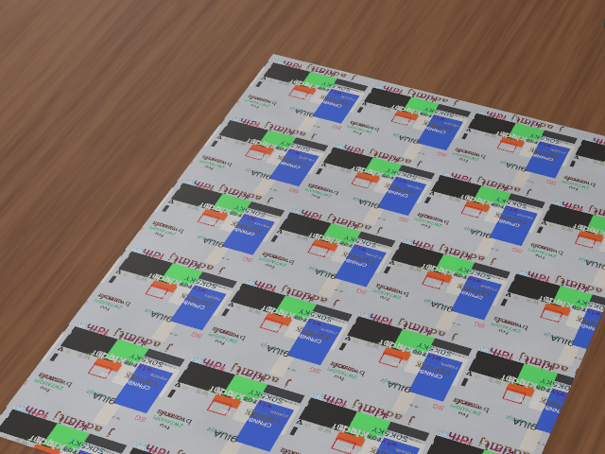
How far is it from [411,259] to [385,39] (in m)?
0.18

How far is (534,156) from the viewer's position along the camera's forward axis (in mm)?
916

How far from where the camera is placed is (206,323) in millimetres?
818

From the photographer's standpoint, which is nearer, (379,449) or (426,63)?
(379,449)

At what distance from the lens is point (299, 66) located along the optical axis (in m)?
0.97

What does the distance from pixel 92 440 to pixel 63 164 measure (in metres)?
0.18

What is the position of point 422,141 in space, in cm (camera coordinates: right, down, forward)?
(5.8, -4.2, 92.4)

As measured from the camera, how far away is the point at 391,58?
3.213 ft

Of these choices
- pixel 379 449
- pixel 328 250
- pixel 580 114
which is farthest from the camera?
pixel 580 114

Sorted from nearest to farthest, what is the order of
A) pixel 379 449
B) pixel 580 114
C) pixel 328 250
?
pixel 379 449
pixel 328 250
pixel 580 114

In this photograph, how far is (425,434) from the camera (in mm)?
769

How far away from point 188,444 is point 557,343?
167 mm

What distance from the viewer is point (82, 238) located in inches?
33.92

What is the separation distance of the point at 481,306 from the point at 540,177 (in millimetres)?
100

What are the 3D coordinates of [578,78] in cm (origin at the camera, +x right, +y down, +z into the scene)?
(14.1, -7.6, 96.8)

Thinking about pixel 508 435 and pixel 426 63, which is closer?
pixel 508 435

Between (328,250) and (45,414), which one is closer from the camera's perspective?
(45,414)

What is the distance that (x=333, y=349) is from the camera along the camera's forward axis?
31.79 inches

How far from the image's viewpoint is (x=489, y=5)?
1.02 metres

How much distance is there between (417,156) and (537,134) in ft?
0.21

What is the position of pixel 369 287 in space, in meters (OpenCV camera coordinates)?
(0.030, 0.027, 0.839)

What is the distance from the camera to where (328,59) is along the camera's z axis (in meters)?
0.98

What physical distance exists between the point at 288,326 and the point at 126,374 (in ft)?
0.24
